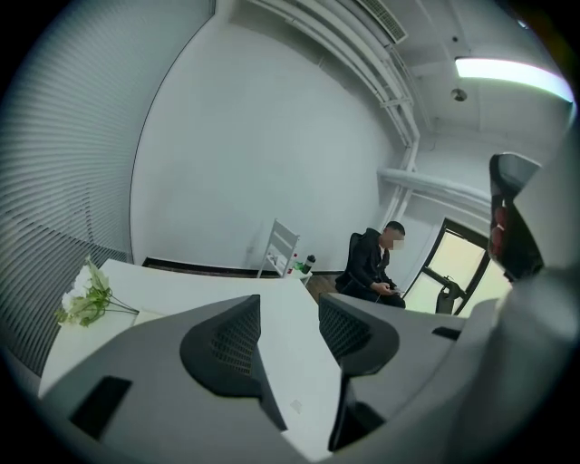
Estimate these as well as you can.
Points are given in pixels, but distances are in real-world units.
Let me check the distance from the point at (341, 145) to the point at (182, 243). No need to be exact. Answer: approximately 2.08 m
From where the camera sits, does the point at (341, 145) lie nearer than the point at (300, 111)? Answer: no
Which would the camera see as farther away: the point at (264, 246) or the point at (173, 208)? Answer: the point at (264, 246)
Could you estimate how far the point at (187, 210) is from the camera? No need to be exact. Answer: approximately 1.06 m
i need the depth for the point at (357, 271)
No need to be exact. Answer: approximately 1.11 m
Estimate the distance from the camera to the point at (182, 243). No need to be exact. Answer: approximately 1.15 m
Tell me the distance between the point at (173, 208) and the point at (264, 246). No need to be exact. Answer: approximately 1.00 m
